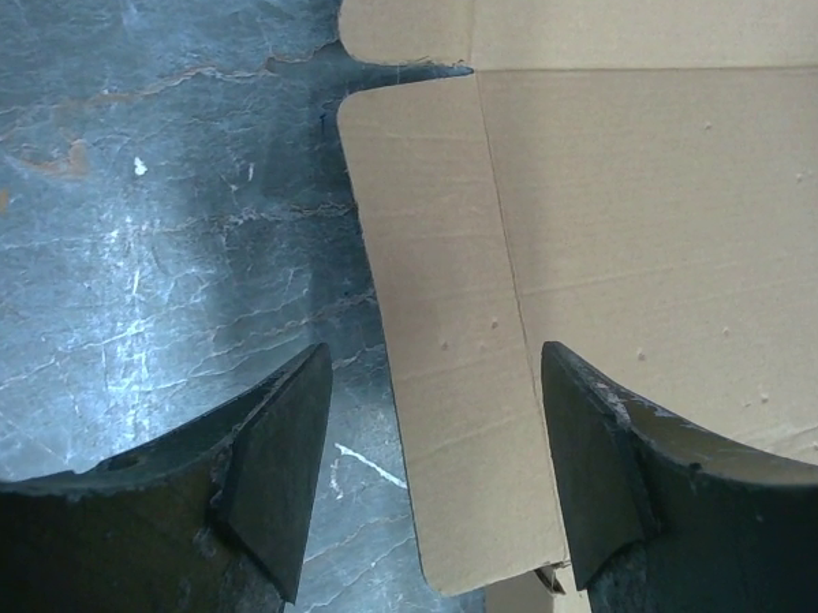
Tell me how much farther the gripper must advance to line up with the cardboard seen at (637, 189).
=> The remaining forward travel before the fingers are even with the cardboard seen at (637, 189) is 0.086 metres.
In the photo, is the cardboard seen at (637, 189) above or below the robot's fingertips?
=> The cardboard seen at (637, 189) appears above the robot's fingertips in the photo.
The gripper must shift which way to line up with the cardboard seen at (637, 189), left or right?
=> Compared with the jaws, the cardboard seen at (637, 189) is off to the right.
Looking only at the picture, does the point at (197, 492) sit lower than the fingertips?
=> Yes.
